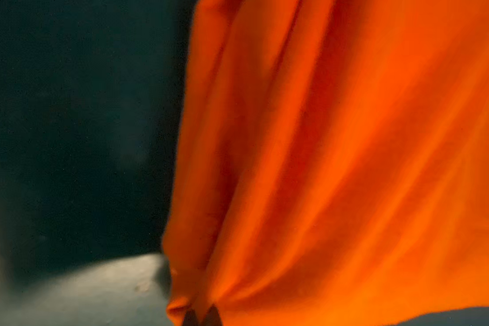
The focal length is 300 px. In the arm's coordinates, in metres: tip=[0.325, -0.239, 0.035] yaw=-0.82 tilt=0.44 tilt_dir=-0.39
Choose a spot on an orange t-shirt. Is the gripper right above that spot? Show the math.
Orange t-shirt: at (393, 115)
Where the gripper would land: (192, 284)
Gap right in the picture ~ 0.058 m
Gap up in the picture ~ 0.052 m
Picture right, in the arm's axes = (cos(yaw), sin(yaw)) = (cos(-0.82), sin(-0.82)) = (0.682, -0.731)
Picture up, in the arm's axes = (-sin(yaw), cos(yaw)) = (0.731, 0.682)
Move = gap right * picture right + gap up * picture up = 0.058 * (0.682, -0.731) + 0.052 * (0.731, 0.682) = (0.078, -0.007) m
New position = tip + move = (0.325, -0.239) + (0.078, -0.007) = (0.403, -0.246) m
Length of the move = sqrt(0.078**2 + (-0.007)**2) = 0.078 m
Lined up (within 0.02 m)? 0.078 >= 0.02, so no
